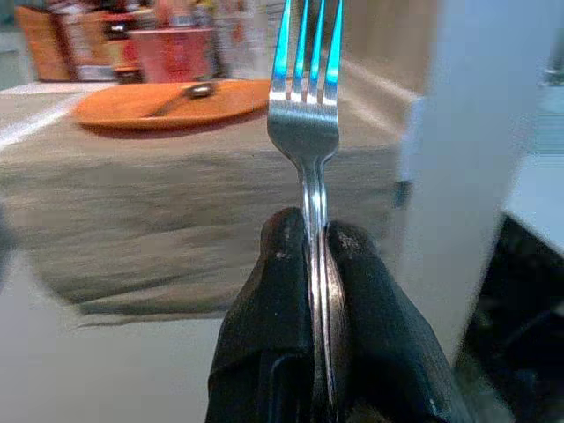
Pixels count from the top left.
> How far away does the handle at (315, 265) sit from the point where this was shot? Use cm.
~8.8 centimeters
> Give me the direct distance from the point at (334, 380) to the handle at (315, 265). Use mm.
~28 millimeters
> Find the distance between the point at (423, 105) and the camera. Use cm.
~28.4 centimeters
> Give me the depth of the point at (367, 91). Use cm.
~39.9 centimeters
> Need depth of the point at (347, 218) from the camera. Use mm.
~324 millimeters
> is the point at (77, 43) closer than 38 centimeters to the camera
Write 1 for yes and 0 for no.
0
